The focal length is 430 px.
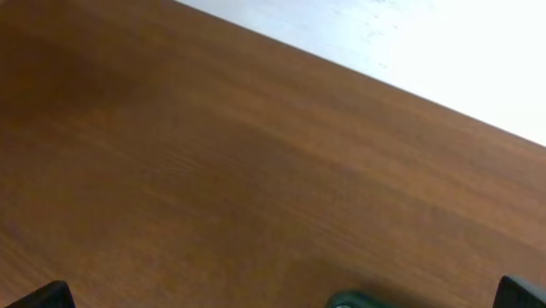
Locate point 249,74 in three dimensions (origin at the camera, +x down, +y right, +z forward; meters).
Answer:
(-0.107, -0.031, 0.570)

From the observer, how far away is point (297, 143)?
514 mm

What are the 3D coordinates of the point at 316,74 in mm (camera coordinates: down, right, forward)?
(-109, 59, 580)

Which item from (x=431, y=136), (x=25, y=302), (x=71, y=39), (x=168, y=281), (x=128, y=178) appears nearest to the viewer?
(x=25, y=302)

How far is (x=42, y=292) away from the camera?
87mm

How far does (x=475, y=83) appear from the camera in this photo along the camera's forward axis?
1.693ft

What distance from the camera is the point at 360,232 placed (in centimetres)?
45.6

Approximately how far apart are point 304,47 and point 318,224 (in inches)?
10.49

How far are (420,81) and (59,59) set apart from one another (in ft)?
1.549

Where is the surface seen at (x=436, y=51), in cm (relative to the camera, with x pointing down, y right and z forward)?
(-12.4, 19.9, 50.8)

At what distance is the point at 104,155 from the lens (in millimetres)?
484

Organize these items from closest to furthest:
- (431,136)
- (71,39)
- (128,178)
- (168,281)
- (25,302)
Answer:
(25,302) → (168,281) → (128,178) → (431,136) → (71,39)

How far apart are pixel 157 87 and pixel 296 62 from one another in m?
0.189

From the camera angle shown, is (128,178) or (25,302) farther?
(128,178)

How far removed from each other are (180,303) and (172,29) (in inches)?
14.90

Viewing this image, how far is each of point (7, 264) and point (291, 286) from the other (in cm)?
27.3

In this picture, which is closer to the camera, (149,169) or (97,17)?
(149,169)

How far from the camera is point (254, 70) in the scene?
1.882ft

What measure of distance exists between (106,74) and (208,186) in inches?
8.36

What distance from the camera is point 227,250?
434mm

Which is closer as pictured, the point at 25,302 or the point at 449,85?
the point at 25,302

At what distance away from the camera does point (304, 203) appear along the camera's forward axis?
1.543 ft

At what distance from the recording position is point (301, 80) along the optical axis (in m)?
0.570
